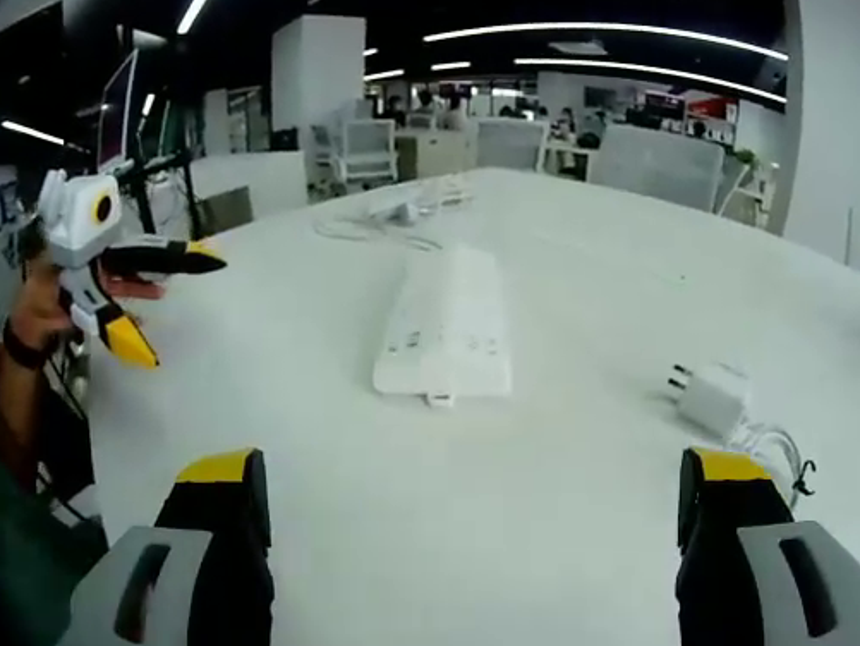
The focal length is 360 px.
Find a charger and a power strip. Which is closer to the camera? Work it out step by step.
Charger: at (716, 399), depth ≈ 19.0 cm
Power strip: at (445, 325), depth ≈ 25.8 cm
Comparison: 19.0 < 25.8
Closer: charger
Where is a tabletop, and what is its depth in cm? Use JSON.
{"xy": [613, 507], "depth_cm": 16.1}
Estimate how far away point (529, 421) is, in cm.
22.0
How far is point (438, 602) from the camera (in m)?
0.118
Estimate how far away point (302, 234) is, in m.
0.543
